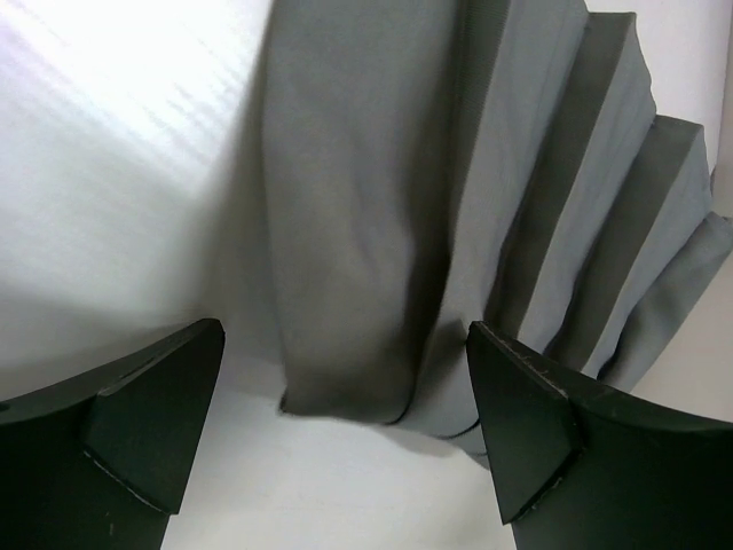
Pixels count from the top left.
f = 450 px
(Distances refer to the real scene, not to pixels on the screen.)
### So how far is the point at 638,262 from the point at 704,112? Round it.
0.44 m

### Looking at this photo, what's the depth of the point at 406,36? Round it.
0.15 m

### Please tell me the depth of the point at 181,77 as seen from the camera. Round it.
0.12 m

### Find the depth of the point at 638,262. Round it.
0.25 m

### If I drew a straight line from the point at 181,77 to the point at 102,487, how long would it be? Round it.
0.10 m

